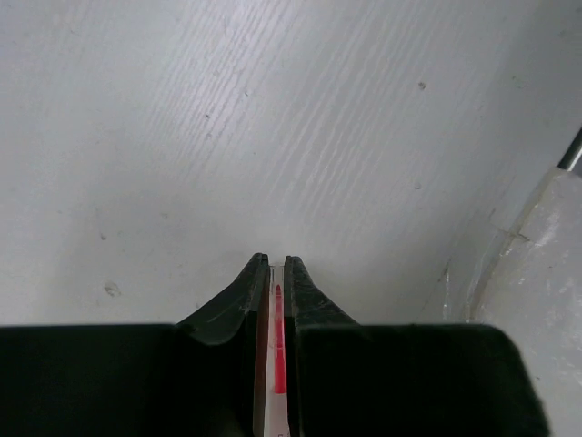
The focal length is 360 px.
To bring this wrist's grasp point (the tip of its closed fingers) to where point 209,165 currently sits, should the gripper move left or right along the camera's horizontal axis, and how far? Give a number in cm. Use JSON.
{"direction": "left", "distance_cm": 3.4}

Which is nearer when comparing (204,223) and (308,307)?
(308,307)

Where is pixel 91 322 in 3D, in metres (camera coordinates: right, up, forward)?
(-0.106, -0.052, 0.184)

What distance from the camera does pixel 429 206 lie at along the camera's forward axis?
0.165 meters

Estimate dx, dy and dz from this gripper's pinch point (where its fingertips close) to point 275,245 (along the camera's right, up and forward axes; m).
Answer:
(-0.003, 0.006, 0.020)

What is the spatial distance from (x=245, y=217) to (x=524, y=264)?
13.3 centimetres

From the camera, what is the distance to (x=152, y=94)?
6.46 inches

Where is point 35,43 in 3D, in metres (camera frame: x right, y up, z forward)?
(-0.120, 0.084, 0.163)

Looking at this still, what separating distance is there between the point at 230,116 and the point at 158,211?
5.7cm

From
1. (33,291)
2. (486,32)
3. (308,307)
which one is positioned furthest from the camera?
(33,291)

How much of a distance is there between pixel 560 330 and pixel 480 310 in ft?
0.125

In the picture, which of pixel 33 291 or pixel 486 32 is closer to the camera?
pixel 486 32

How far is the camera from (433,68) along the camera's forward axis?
15.8 centimetres

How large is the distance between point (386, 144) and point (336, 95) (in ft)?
0.105

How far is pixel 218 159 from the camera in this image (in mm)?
166

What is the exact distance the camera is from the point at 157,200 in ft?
0.556

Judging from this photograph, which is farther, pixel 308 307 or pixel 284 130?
pixel 284 130

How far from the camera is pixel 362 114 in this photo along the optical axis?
0.531ft

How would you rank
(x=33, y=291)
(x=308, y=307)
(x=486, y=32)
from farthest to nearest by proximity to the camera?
(x=33, y=291) > (x=486, y=32) > (x=308, y=307)

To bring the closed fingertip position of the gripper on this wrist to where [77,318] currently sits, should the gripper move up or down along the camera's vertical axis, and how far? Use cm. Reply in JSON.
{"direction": "down", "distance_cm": 3.1}

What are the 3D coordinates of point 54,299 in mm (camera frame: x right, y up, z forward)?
(-120, -38, 177)

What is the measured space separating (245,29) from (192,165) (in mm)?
66

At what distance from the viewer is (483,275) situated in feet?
0.549

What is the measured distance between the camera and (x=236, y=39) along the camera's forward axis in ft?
0.525

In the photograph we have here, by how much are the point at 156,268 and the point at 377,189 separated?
112mm

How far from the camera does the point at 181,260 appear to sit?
6.78 inches

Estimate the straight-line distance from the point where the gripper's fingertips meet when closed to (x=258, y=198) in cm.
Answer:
3.5
